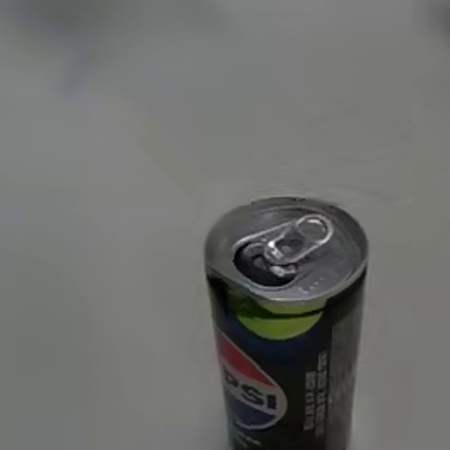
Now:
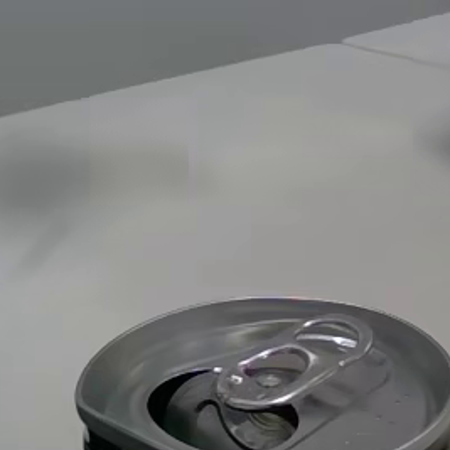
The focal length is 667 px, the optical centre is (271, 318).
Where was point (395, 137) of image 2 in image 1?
[403, 0]
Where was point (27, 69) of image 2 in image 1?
out of view
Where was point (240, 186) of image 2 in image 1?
[256, 31]
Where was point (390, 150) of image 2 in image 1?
[396, 15]
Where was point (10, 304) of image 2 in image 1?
[56, 121]
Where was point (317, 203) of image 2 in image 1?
[324, 60]
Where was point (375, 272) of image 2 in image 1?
[363, 135]
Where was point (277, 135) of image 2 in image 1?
out of view
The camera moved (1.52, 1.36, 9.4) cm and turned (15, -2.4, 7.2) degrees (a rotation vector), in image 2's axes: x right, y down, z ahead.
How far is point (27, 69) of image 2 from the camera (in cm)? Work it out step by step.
In image 1: out of view, so can't triangulate
Depth by eye ≈ 137.8 cm
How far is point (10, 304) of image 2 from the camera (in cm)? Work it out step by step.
In image 1: (56, 121)
Lens distortion: small
With the camera's turn undone = (56, 121) rotated by (-15, 2.4, -7.2) degrees = (82, 327)
Disparity in x = 82 − 10 = 72 px
Pixels from centre = 82 − 271 = -189 px
Depth = (focal length × move right − pixels from centre × move ahead) / disparity = (667 × 1.52 − (-189) × 9.4) / 72 = (1013.84 − (-1776.6)) / 72 = 2790.44 / 72 = 38.8 cm
